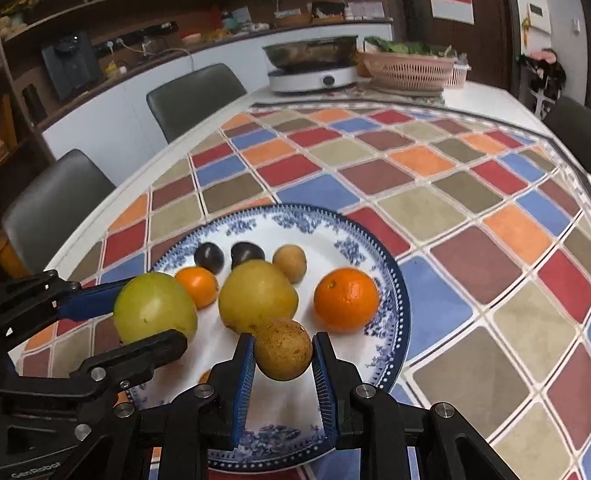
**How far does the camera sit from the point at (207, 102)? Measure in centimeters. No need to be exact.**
Around 77 centimeters

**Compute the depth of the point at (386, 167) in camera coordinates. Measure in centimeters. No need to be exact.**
Around 30 centimeters

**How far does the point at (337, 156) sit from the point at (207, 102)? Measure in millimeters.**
Around 653 millimeters

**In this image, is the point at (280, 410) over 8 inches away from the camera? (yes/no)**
No

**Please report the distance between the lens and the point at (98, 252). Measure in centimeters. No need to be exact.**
Around 29 centimeters

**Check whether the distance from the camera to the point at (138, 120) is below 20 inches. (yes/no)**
No

